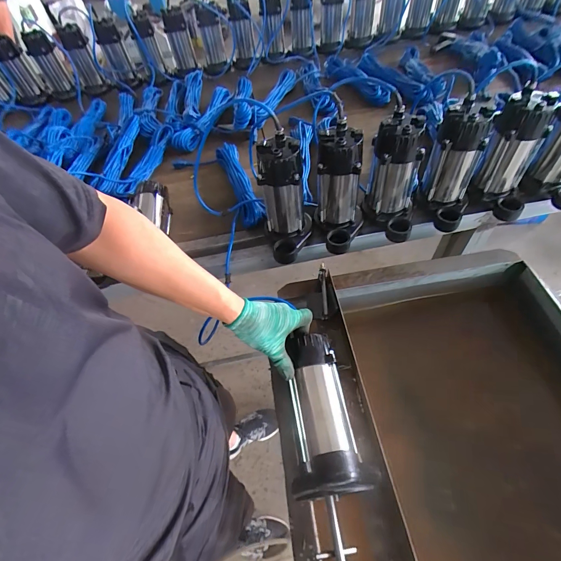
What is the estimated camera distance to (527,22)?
1327 millimetres

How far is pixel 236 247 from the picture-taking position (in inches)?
31.70

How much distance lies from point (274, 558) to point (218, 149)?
4.437 feet

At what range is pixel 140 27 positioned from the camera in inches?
53.11

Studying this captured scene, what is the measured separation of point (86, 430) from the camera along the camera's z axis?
0.810ft

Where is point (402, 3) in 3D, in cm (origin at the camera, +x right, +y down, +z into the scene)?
(46.4, -105.4, 121.2)

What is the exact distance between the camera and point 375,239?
0.80 metres

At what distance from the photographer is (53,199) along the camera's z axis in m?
0.32

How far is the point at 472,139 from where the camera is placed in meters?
0.64

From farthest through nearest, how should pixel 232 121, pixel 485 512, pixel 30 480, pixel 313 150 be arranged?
pixel 232 121
pixel 313 150
pixel 485 512
pixel 30 480

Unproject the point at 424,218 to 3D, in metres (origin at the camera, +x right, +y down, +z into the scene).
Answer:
(0.364, -0.156, 0.804)

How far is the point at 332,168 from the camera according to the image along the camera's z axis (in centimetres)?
65.8

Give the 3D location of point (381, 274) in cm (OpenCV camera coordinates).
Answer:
(22.6, -1.4, 71.2)

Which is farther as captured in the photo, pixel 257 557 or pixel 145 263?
pixel 257 557

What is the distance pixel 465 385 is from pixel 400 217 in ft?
1.32

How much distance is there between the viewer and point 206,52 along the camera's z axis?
1.48 metres

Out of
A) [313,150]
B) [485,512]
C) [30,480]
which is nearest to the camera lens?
[30,480]

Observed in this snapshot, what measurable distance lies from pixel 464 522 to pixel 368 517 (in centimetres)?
27.4

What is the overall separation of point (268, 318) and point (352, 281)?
0.30 meters

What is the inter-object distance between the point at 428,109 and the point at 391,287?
0.65 m

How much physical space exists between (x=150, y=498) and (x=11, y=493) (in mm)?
142

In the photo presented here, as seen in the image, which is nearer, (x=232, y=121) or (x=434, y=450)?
(x=434, y=450)

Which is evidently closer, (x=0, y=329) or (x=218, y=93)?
(x=0, y=329)
